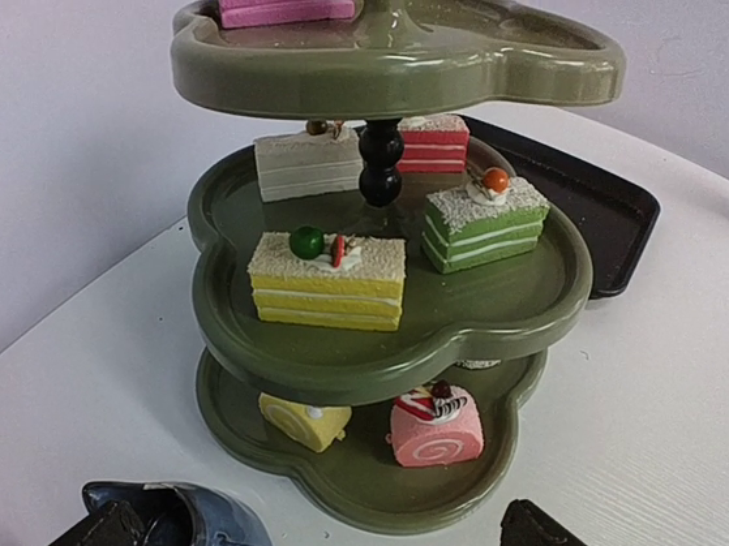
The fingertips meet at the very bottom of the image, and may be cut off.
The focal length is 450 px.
In the wrist view, how should the gripper be shifted to sit in line with the three-tier stand at 414,56?
Options: 0.02 meters to the right and 0.10 meters down | 0.02 meters to the left and 0.10 meters up | 0.02 meters to the right and 0.10 meters up | 0.02 meters to the left and 0.10 meters down

0.02 meters to the right and 0.10 meters up

how should the end effector move to reach the pink layered slice at 436,143, relative to itself
Options: 0.08 meters to the left, 0.07 meters down and 0.23 meters forward | 0.08 meters to the left, 0.07 meters up and 0.23 meters forward | 0.08 meters to the right, 0.07 meters up and 0.23 meters forward | 0.08 meters to the right, 0.07 meters down and 0.23 meters forward

0.08 meters to the right, 0.07 meters up and 0.23 meters forward

Give the straight-line distance between the yellow cake at 314,428 and the tool tip.
Options: 0.18 meters | 0.11 meters

0.18 meters

